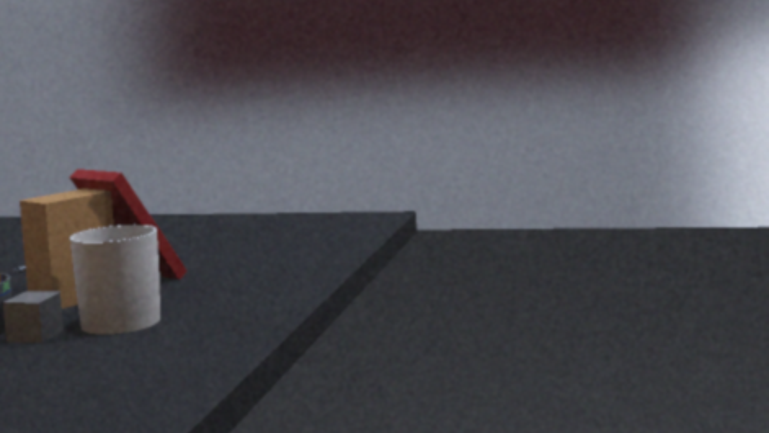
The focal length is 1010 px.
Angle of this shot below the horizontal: 11°
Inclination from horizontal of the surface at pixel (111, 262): 89°
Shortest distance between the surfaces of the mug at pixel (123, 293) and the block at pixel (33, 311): 1.3 cm
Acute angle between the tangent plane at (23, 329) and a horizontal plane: 90°
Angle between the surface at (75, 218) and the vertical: 0°
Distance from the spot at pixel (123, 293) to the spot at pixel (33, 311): 7.2 cm
